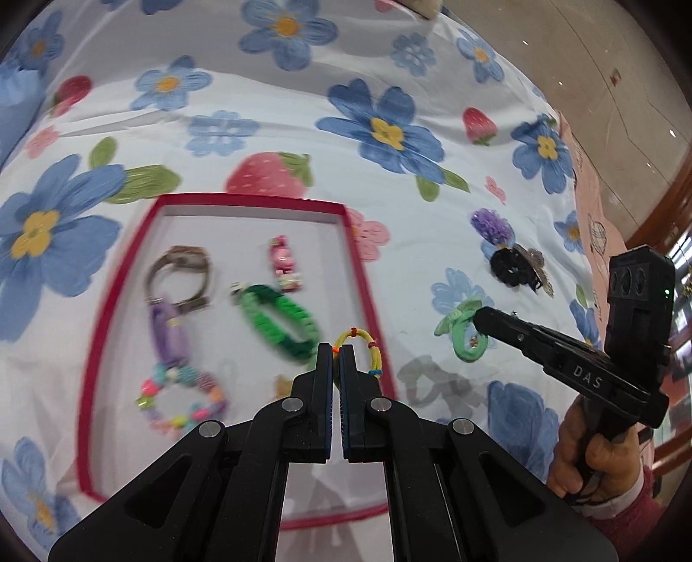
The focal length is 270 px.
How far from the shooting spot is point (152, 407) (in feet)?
0.451

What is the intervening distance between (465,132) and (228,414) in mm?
715

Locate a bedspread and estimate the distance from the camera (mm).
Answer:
[268,87], 376 mm

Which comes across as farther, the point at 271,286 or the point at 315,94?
the point at 315,94

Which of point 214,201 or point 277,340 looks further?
point 214,201

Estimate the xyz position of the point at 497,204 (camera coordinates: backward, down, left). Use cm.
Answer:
(-51.6, -18.6, -38.0)

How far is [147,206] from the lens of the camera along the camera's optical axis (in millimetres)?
243

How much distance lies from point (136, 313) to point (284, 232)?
0.554 ft

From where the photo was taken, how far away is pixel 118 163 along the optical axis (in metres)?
0.248

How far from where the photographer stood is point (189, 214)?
10.03 inches

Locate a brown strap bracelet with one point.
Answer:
(182, 277)

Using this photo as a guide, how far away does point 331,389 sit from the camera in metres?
0.089

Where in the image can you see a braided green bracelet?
(277,322)

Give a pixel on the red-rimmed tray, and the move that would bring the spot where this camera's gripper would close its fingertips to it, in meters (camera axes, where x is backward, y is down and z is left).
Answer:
[126, 311], offset (-0.040, -0.012, 0.171)

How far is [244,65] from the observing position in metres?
0.335

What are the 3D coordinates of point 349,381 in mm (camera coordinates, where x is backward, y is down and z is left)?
(-92, 35, -6)

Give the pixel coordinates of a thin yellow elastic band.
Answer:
(363,352)

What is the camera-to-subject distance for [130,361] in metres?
0.151

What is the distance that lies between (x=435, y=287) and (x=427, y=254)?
0.049 meters

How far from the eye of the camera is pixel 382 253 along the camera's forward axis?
298 millimetres

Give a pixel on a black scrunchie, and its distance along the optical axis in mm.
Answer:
[510,268], 366 mm

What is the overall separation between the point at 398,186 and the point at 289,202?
0.625ft

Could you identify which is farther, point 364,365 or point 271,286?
point 271,286
